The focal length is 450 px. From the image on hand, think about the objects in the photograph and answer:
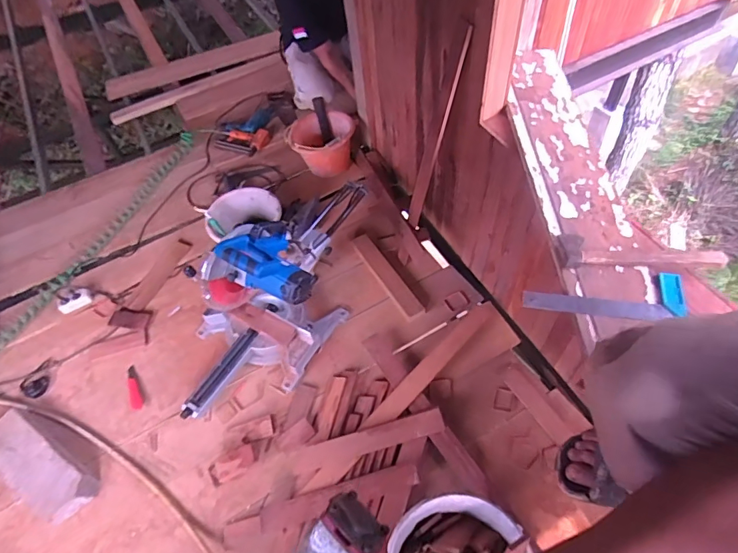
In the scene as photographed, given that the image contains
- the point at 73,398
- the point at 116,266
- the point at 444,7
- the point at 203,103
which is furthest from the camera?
the point at 203,103

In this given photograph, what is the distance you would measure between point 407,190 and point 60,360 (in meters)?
1.448

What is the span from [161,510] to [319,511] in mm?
484

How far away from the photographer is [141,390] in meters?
1.587

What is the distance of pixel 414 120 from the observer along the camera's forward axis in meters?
1.619

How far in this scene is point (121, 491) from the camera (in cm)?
141.7

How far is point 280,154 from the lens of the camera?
213.1 centimetres

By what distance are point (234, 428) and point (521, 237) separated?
108.6 centimetres

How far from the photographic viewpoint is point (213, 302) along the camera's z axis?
140.2cm

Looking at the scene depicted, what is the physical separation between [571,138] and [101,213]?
6.195 ft

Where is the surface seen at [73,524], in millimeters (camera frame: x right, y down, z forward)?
(-869, 731, 1384)

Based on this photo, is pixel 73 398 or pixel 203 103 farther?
pixel 203 103

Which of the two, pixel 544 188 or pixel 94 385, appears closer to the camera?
pixel 544 188

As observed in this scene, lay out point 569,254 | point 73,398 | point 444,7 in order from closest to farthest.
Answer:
point 569,254 < point 444,7 < point 73,398

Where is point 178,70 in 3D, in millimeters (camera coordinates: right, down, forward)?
(-1001, -1089, 2449)

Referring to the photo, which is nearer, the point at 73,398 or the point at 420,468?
the point at 420,468

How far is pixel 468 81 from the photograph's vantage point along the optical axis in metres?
1.234

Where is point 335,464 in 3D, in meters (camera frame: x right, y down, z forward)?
(-0.099, 0.558, 1.356)

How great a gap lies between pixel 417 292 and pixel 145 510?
3.636 ft

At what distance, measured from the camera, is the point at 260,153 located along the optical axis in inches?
84.70

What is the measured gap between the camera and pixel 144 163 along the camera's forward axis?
2.073 meters

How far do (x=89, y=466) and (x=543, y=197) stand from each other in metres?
1.531

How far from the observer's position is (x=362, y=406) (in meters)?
1.491
